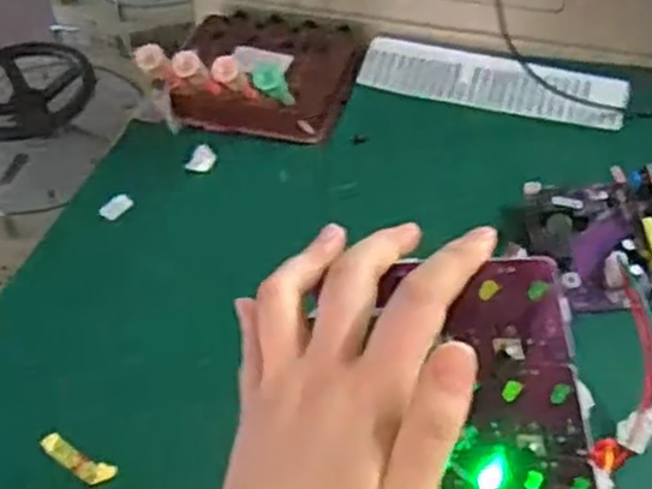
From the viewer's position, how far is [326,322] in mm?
343

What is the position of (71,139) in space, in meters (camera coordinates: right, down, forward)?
(-0.289, -0.118, 0.977)

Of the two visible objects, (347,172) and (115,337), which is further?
(347,172)

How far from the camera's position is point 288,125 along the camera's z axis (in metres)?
0.662

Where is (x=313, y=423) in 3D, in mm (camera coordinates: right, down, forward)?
(-5, 66, 319)

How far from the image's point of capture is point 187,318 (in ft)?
1.892

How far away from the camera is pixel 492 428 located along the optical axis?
379 millimetres

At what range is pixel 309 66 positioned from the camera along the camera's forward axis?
702 mm

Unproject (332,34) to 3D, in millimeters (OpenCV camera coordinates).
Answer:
(5, -180, 739)

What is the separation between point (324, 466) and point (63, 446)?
0.870ft

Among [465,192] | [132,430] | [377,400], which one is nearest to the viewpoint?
[377,400]

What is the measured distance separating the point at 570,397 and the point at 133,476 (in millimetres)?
278

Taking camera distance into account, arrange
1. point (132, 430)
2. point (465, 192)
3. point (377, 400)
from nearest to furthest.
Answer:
point (377, 400) < point (132, 430) < point (465, 192)

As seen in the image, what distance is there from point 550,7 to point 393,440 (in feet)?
1.546

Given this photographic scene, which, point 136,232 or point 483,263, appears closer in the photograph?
point 483,263

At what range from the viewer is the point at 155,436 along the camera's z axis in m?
0.527

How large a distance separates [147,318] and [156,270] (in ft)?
0.134

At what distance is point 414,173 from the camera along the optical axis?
0.647 meters

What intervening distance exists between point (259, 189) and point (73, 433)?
0.224 metres

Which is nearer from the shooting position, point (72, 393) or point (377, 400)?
point (377, 400)

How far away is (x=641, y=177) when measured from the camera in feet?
1.923

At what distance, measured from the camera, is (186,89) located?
66.4 cm

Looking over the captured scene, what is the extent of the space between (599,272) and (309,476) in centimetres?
32.2
